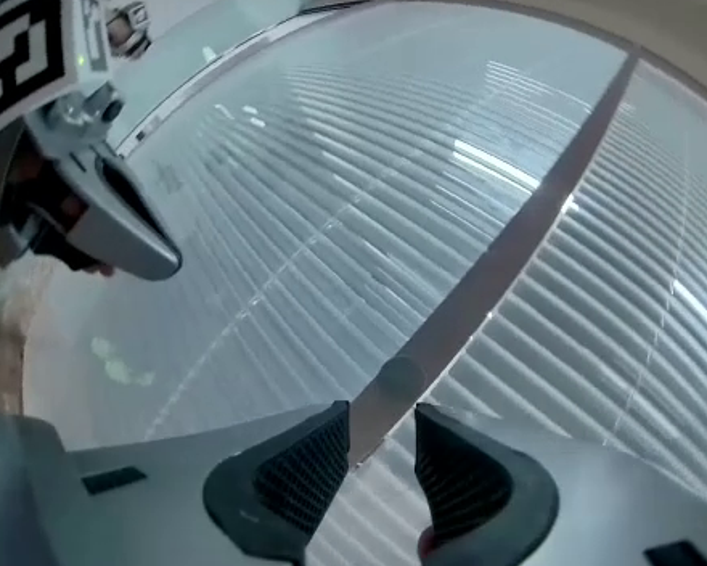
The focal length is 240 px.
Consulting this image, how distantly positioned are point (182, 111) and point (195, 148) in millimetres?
390

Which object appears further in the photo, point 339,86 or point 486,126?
point 339,86

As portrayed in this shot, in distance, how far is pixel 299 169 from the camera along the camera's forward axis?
299 millimetres

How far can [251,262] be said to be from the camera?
10.35 inches

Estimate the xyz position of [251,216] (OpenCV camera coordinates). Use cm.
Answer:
(-13.0, -8.4, 29.3)

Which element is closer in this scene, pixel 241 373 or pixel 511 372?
pixel 511 372

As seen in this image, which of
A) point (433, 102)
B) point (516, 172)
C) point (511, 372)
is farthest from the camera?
point (433, 102)

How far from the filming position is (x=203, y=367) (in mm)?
230

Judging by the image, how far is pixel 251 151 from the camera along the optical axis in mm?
359

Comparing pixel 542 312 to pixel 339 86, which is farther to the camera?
pixel 339 86

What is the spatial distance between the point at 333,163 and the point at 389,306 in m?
0.20

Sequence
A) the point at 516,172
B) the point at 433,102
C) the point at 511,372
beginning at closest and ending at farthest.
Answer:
the point at 511,372 < the point at 516,172 < the point at 433,102

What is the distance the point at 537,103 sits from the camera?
224 millimetres

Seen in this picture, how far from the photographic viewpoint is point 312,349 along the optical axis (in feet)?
0.66

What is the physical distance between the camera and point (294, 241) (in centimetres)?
25.3

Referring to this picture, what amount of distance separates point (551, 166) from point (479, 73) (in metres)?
0.24

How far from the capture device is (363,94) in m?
0.33

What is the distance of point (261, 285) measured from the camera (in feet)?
0.81

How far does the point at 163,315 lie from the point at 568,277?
1.431ft

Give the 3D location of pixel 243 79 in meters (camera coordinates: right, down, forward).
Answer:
(-0.331, -0.583, 0.554)

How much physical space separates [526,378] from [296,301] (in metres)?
0.20

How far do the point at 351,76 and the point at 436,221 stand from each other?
1.242 ft

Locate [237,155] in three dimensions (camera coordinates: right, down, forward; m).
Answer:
(-0.201, -0.216, 0.369)
